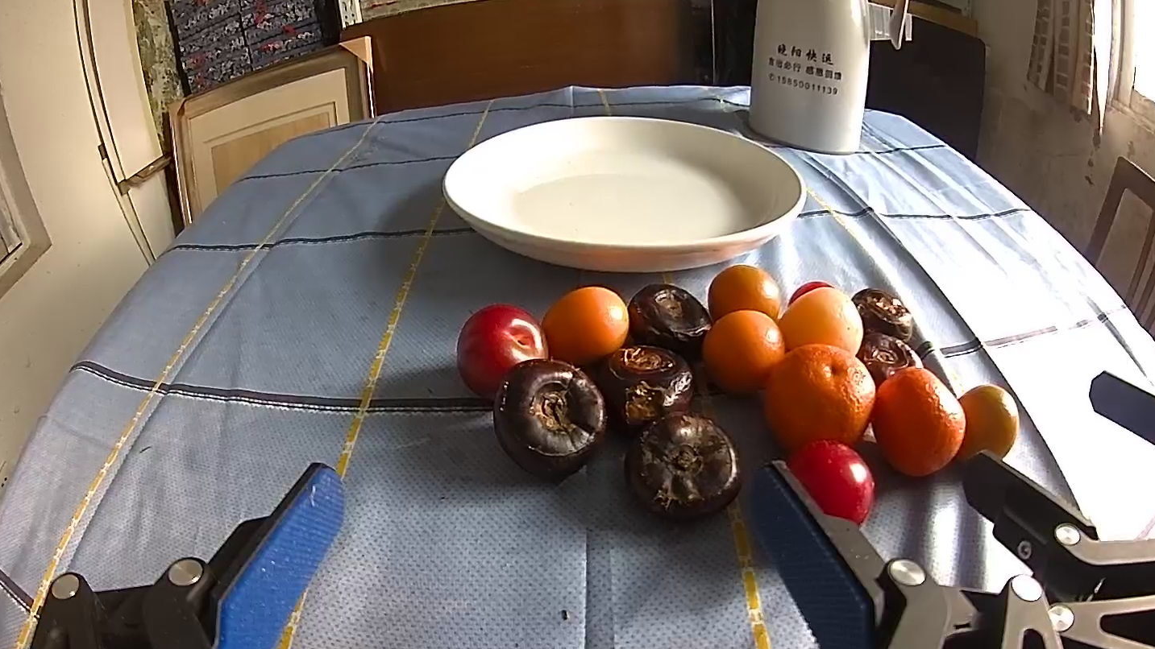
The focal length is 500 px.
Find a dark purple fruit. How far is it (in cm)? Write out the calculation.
Position in the image: (550, 412)
Edges: (507, 374), (589, 456)
Apparent size = √((589 − 507)² + (456 − 374)²) = 116 px
Physical size ≈ 4.4 cm
Depth = focal length × physical size / apparent size = 500 × 4.4 / 116 = 19.0 cm
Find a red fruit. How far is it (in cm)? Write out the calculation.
Position in the image: (501, 336)
Edges: (459, 373), (533, 318)
Apparent size = √((533 − 459)² + (373 − 318)²) = 92 px
Physical size ≈ 4.0 cm
Depth = focal length × physical size / apparent size = 500 × 4.0 / 92 = 21.7 cm
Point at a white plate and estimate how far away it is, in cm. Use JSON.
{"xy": [617, 194], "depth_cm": 36.6}
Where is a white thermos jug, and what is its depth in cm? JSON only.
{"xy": [819, 23], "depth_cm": 38.0}
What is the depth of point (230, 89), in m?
1.04
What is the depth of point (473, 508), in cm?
17.8
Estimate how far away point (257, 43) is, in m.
1.07
